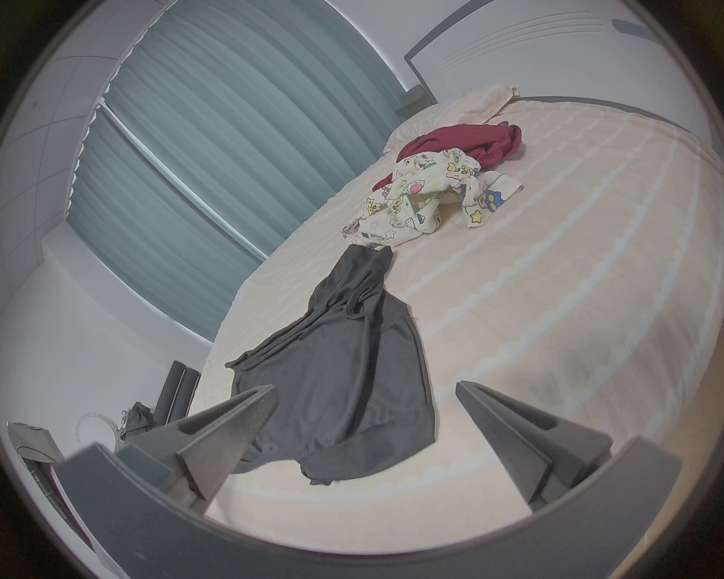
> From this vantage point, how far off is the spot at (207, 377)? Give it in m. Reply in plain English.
Measured from the camera, the spot at (207, 377) is 0.749 metres away.
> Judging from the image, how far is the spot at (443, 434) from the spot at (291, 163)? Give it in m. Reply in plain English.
The distance of the spot at (443, 434) from the spot at (291, 163) is about 1.676 metres.
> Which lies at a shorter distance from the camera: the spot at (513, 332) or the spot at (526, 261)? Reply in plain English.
Of the spot at (513, 332) and the spot at (526, 261), the shallower in depth is the spot at (513, 332).
